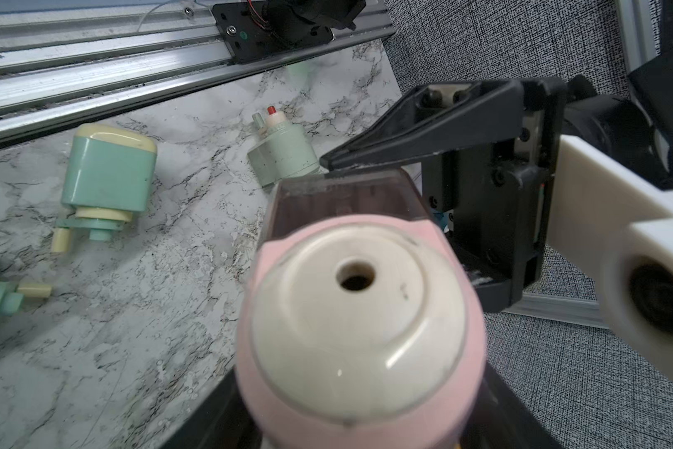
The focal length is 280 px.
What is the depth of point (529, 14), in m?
0.51
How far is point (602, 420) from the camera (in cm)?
53.3
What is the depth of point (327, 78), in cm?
50.5
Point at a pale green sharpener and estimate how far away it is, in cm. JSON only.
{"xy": [113, 156], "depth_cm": 22.7}
